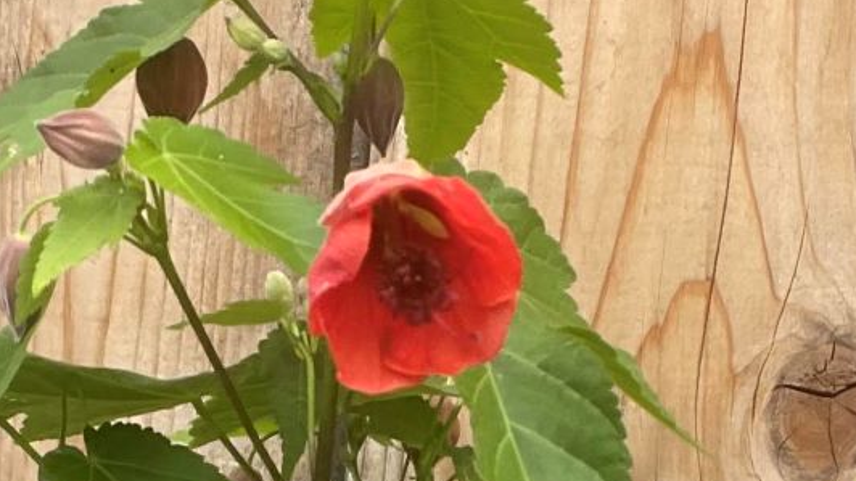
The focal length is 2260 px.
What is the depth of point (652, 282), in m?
0.72
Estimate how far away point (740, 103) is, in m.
0.71
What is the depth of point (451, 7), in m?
0.59
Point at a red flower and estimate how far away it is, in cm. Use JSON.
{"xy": [411, 279], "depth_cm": 53.8}
